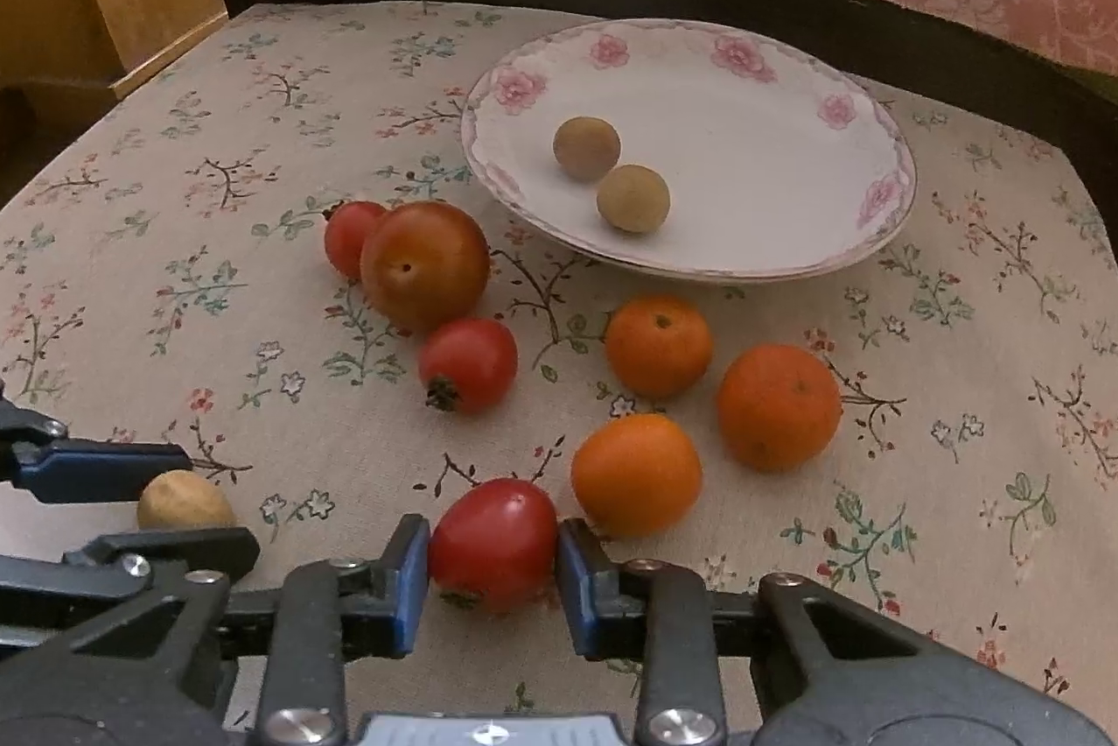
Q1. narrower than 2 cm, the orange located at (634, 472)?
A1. Nope

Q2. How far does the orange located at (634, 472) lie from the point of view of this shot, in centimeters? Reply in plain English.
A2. In this image, the depth of the orange located at (634, 472) is roughly 15.9 cm.

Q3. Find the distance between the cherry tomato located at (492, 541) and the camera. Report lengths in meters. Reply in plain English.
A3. From where the picture was taken, the cherry tomato located at (492, 541) is about 0.133 m away.

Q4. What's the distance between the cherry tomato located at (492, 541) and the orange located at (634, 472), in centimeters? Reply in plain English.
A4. The actual distance between the cherry tomato located at (492, 541) and the orange located at (634, 472) is close to 4.5 cm.

